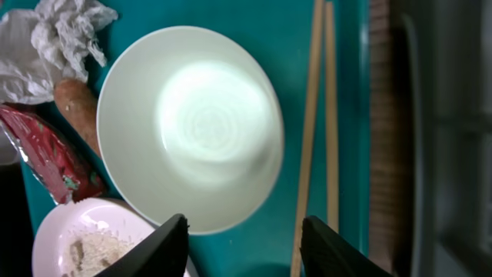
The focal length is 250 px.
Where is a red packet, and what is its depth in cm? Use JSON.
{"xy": [64, 171], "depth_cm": 19.9}
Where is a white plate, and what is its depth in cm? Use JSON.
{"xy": [190, 125], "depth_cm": 18.6}
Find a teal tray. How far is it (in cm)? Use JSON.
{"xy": [267, 25], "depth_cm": 16.7}
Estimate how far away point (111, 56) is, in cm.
20.5
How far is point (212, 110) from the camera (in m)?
0.179
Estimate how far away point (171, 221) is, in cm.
8.5
